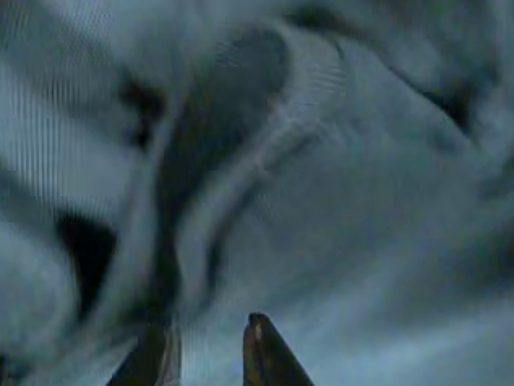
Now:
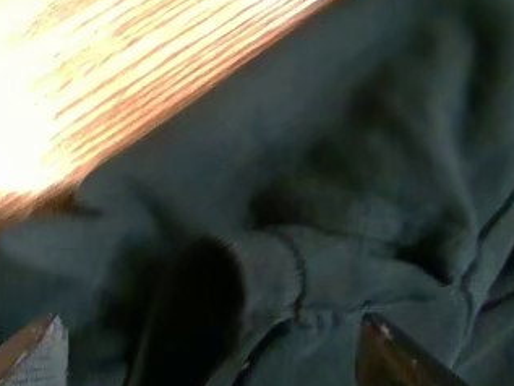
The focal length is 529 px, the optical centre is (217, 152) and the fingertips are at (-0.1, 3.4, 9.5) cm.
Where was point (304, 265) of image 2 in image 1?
[350, 74]
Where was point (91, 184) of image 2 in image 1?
out of view
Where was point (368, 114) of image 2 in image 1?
out of view
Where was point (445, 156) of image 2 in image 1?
[500, 13]
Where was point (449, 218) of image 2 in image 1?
[489, 74]
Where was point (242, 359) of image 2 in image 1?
[263, 165]
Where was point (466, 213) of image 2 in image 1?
[503, 76]
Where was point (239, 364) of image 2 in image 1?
[257, 170]
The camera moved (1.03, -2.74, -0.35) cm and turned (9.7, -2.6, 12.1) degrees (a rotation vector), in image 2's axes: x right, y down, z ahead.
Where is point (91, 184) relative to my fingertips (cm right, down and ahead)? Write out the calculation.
Same point in image 1: out of view, so can't triangulate
Depth ≈ 13.3 cm
Right of the camera = (x - centre x) · depth / focal length = (91 - 217) · 13.3 / 529 = -3.2 cm
Down from the camera = (y - centre y) · depth / focal length = (184 - 152) · 13.3 / 529 = 0.8 cm
From the fingertips = (right, down, depth) - fingertips = (-3.2, 0.8, 13.3) - (-0.1, 3.4, 9.5) = (-3.1, -2.6, 3.8) cm
Between the fingers? no
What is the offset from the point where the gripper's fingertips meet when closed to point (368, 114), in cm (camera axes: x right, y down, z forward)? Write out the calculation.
Same point in image 1: out of view, so can't triangulate
Depth ≈ 14.6 cm
Right of the camera = (x - centre x) · depth / focal length = (368 - 217) · 14.6 / 529 = 4.2 cm
Down from the camera = (y - centre y) · depth / focal length = (114 - 152) · 14.6 / 529 = -1.0 cm
From the fingertips = (right, down, depth) - fingertips = (4.2, -1.0, 14.6) - (-0.1, 3.4, 9.5) = (4.3, -4.4, 5.1) cm
Between the fingers? no
